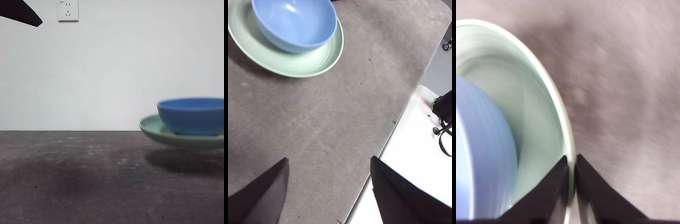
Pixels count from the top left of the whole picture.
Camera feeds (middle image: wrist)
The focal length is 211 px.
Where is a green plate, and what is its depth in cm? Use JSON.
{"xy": [294, 65], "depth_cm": 40.3}
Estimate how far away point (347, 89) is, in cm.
43.0
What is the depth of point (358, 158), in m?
0.37
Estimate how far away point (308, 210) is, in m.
0.30
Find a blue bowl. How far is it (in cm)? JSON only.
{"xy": [294, 23], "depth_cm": 42.4}
